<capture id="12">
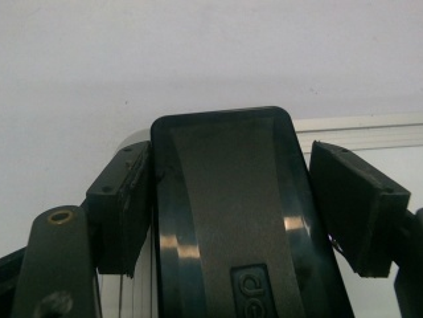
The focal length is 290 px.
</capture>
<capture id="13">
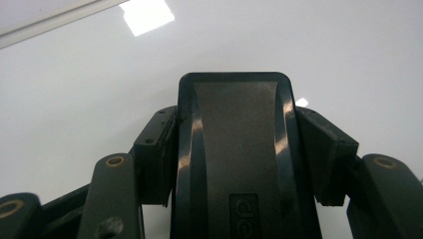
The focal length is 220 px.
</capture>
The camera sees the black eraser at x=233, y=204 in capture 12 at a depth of 77 millimeters.
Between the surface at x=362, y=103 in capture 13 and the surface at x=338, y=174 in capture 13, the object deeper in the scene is the surface at x=362, y=103 in capture 13.
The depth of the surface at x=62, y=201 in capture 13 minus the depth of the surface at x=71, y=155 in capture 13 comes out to -60 millimeters.
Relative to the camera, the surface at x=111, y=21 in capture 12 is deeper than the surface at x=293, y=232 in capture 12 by 109 millimeters.
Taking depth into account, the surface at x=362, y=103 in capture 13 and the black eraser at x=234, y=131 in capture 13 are 99 millimeters apart.
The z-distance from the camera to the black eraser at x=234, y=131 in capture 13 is 81 millimeters.
